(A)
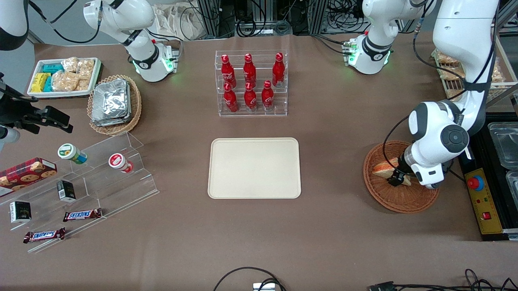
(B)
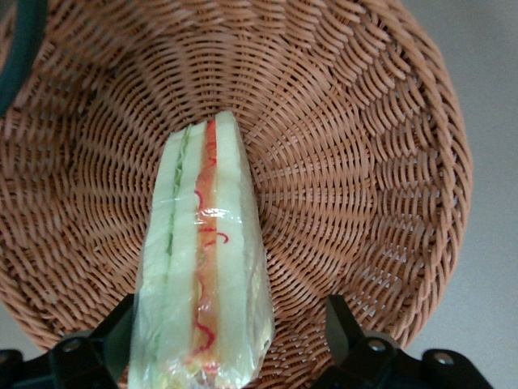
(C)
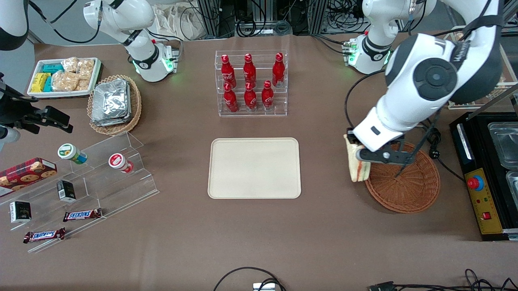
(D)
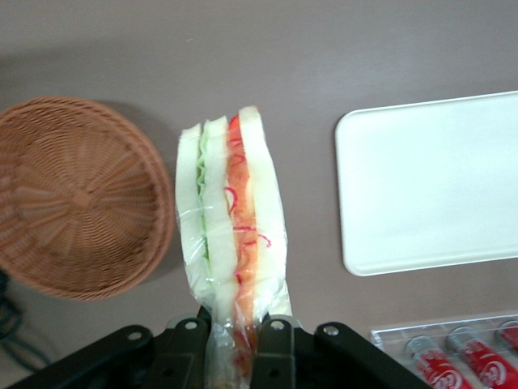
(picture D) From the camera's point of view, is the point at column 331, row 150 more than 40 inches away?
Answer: no
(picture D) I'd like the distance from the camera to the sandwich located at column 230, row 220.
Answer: Roughly 5.6 inches from the viewpoint.
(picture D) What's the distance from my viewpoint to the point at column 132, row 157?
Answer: 18.2 inches, roughly.
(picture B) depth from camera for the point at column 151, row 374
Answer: Somewhere near 4.7 inches.
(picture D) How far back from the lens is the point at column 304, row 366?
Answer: 4.2 inches, roughly.
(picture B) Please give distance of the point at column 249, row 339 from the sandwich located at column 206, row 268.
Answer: About 1.4 inches, straight-line.
